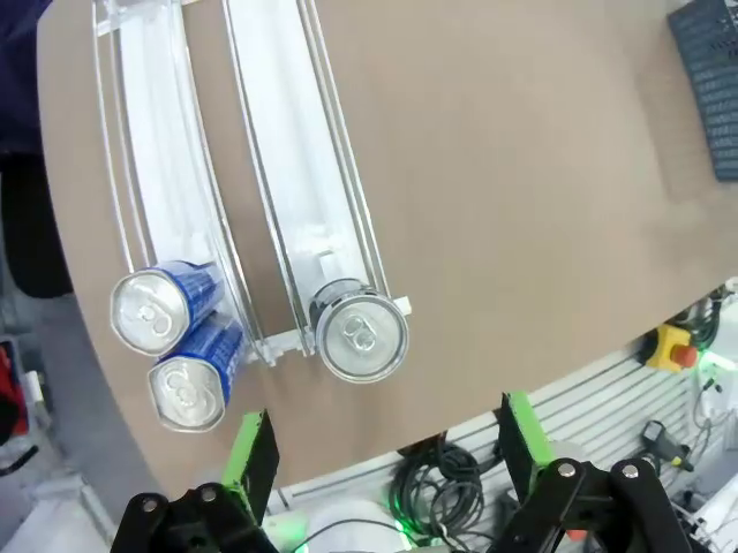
From where the picture was taken, the spot at <664, 251> is about 46.1 cm away.
From where the picture was taken, the spot at <159, 305> is about 22.1 cm away.
From where the picture was taken, the spot at <279, 272> is about 36.6 cm away.
From where the picture was taken, the spot at <521, 363> is about 43.2 cm away.
